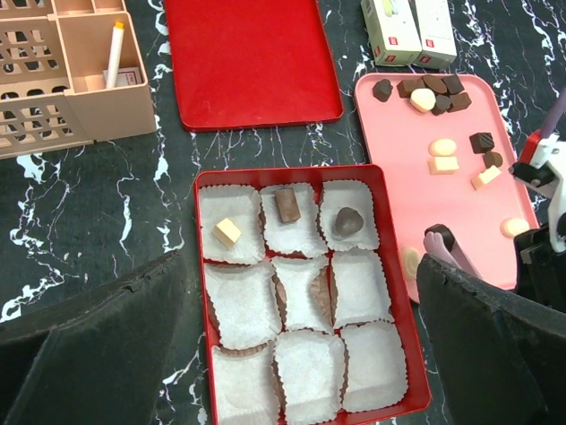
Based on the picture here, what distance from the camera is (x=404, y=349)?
394mm

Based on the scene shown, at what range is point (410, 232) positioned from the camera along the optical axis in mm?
463

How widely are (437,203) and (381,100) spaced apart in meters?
0.156

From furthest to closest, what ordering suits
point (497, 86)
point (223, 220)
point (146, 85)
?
point (497, 86)
point (223, 220)
point (146, 85)

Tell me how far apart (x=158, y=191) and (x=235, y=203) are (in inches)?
3.27

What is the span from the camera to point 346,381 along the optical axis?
1.241ft

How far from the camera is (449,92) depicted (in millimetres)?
526

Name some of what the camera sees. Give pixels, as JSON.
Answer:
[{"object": "tweezers", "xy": [447, 250]}]

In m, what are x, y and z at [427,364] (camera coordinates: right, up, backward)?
(0.162, -0.170, -0.421)

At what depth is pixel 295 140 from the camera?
0.474 metres

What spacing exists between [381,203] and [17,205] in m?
0.371

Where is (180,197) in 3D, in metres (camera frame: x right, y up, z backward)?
(-0.110, 0.016, -0.426)

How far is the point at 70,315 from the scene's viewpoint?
0.286 feet

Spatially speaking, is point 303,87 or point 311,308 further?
point 303,87

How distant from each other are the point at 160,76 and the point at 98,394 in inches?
17.21

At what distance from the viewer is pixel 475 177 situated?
502 millimetres

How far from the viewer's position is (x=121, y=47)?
40.1cm

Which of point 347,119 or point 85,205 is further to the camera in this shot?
point 347,119
